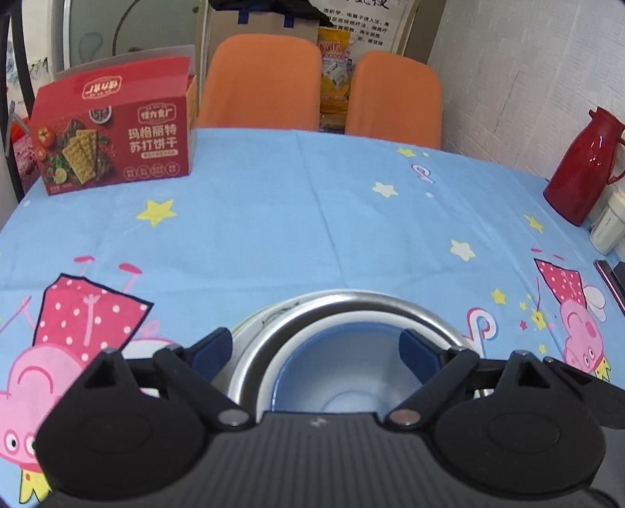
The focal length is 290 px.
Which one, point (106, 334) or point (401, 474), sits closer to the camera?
point (401, 474)

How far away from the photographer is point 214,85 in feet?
2.426

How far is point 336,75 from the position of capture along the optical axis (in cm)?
108.2

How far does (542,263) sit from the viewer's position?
1.133ft

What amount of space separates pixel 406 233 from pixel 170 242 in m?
0.258

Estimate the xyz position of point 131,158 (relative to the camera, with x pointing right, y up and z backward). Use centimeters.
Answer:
(-22.4, 11.9, -29.8)

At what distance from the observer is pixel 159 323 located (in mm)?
202

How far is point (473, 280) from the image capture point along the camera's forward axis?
293 millimetres

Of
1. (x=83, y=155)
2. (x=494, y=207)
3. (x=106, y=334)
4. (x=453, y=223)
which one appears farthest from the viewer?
(x=494, y=207)

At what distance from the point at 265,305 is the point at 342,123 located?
3.577 feet

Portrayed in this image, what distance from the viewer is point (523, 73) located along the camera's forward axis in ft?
2.060

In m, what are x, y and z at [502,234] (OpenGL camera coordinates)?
(0.285, 0.031, -0.374)

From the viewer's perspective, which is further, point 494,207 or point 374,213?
point 494,207

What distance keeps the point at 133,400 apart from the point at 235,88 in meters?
0.896

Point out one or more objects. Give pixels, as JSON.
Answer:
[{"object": "red jug", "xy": [583, 168]}]

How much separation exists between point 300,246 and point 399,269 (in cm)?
10.3

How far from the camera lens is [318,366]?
145mm

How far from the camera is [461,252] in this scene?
32.5 cm
